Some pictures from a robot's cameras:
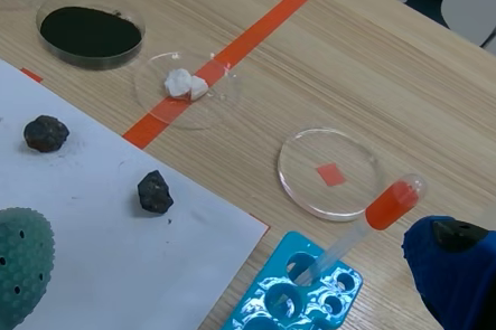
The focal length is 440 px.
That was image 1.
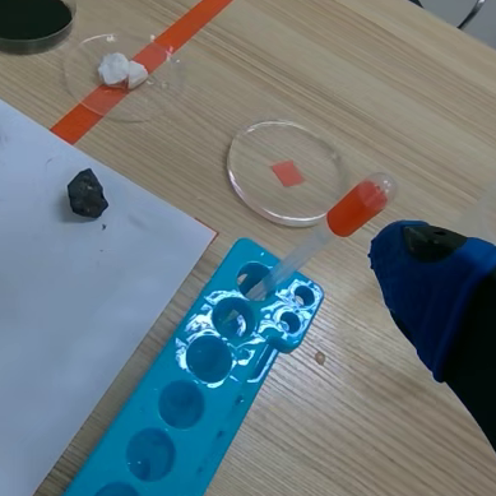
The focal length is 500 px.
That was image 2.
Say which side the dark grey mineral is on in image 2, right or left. Left.
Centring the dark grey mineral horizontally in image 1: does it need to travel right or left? Right.
